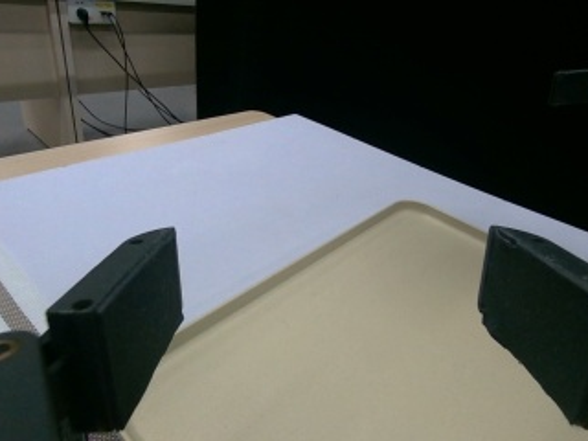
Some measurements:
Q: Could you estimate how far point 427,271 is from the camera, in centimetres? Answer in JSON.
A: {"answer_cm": 37.6}
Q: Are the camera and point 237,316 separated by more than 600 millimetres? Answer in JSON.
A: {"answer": false}
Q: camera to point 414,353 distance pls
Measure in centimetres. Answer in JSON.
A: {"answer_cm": 28.8}
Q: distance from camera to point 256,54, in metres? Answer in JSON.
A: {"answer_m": 1.194}
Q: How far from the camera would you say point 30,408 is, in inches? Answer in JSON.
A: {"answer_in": 2.0}
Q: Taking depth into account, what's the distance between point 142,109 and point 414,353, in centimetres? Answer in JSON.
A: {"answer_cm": 224.3}
